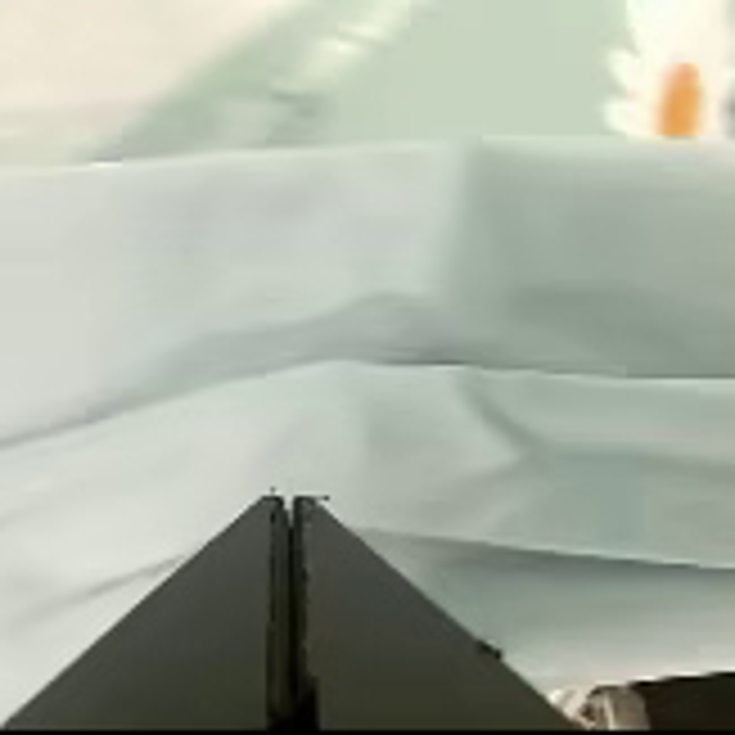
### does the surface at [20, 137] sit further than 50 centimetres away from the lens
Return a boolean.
False

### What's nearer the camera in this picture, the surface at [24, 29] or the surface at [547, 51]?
The surface at [24, 29]

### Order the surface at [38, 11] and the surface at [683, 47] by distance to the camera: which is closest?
The surface at [38, 11]

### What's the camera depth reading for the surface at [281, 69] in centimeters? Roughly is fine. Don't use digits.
Thirty-two centimetres

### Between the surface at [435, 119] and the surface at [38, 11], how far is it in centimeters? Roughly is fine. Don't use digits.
Sixteen centimetres

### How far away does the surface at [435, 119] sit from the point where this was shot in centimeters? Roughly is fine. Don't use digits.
Thirty-eight centimetres

